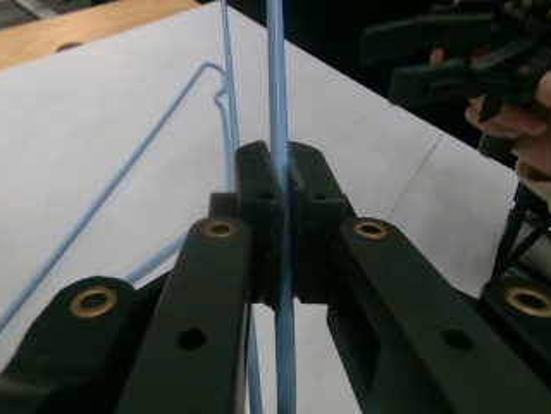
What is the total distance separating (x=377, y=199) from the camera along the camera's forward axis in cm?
39.3

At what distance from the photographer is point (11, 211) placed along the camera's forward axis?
0.267 meters

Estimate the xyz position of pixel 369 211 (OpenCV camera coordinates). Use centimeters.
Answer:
(9.2, 0.4, 37.8)

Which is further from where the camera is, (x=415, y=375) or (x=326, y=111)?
(x=326, y=111)

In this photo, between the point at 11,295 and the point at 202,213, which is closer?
the point at 11,295

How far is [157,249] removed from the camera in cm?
28.5

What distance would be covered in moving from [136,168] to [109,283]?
0.284 meters

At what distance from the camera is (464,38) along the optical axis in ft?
0.894

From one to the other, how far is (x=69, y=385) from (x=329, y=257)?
59 mm

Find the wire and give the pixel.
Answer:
[279,130]

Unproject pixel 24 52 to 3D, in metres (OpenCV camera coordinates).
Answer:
(-0.291, -0.179, 0.412)

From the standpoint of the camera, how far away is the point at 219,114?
408mm

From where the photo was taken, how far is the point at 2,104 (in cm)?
32.8

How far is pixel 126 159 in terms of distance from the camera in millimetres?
331

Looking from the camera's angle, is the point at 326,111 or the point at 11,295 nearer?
the point at 11,295

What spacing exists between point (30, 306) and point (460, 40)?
13.62 inches

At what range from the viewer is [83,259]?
0.859 feet

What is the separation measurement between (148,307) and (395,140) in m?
0.446
